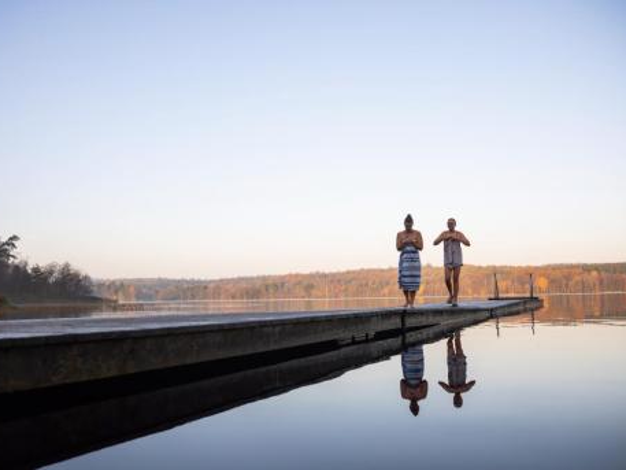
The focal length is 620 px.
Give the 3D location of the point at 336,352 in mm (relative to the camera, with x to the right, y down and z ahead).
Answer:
(303, 1539, 8096)

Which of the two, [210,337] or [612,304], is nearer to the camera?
[210,337]

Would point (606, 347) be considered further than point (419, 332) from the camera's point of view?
No

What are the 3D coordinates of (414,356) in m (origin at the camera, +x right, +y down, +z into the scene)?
(1.16, 1.40, 7.16)

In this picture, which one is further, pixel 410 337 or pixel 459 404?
pixel 410 337

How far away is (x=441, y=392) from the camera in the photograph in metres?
4.45

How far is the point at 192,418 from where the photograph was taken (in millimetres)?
3775

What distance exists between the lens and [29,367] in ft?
12.5

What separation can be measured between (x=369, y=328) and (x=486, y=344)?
166 cm

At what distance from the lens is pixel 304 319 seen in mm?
7134

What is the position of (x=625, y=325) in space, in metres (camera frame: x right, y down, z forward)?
(5.91, 1.71, 11.94)

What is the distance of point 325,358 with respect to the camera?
7.39 meters

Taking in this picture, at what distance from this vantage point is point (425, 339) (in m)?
10.5

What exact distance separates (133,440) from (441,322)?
10.5 m

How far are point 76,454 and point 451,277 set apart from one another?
13.2 meters

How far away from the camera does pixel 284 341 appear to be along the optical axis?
6864 millimetres

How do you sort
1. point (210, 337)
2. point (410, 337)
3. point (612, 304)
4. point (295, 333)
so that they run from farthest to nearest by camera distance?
point (612, 304)
point (410, 337)
point (295, 333)
point (210, 337)

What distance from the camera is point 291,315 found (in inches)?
307

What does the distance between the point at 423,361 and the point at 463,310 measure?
796 centimetres

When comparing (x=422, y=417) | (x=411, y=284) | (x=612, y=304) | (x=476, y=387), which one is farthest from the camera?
(x=612, y=304)

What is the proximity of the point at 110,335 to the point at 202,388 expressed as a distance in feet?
3.32

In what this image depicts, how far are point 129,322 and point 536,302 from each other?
23.9 meters

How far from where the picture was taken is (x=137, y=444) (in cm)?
309
